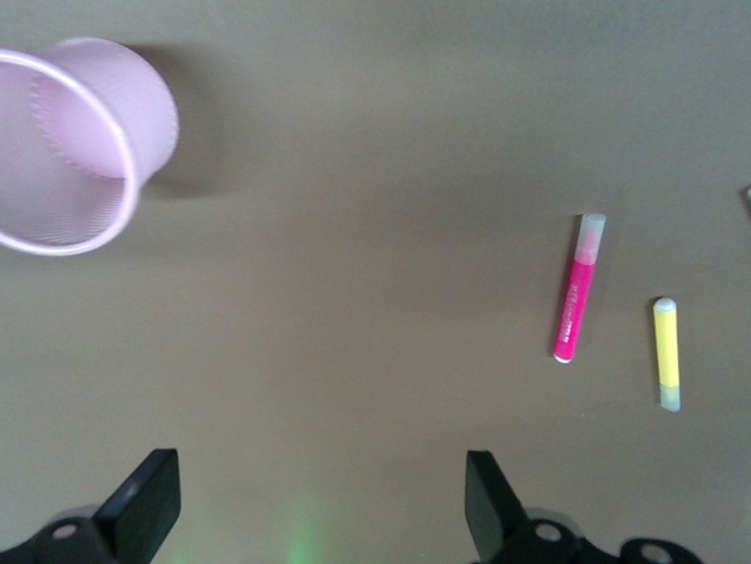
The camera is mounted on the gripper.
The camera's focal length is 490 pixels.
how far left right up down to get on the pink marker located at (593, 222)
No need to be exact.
0.18 m to the right and 0.10 m up
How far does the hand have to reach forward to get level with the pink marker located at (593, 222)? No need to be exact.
0.18 m
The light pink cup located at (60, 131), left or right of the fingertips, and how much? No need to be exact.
0.16 m to the left
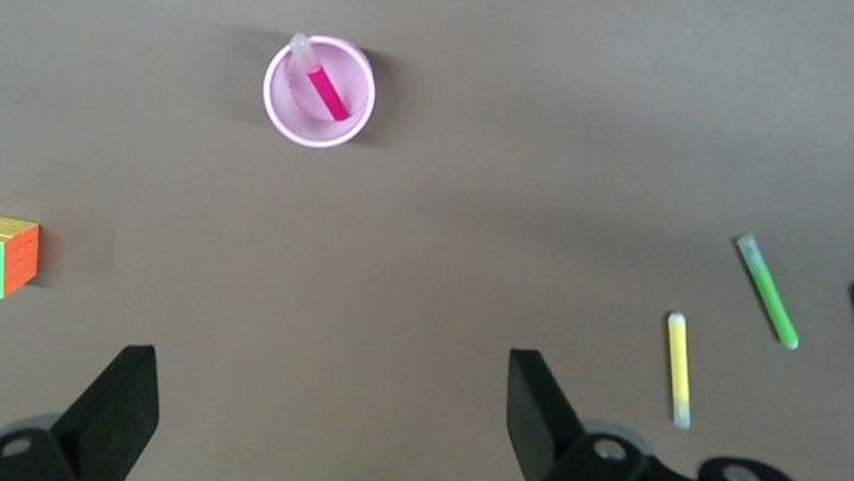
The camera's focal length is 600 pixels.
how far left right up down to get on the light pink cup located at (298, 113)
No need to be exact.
0.06 m to the left and 0.07 m up
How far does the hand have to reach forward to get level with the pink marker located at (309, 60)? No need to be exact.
0.32 m
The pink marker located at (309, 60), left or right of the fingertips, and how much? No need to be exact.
0.04 m to the left
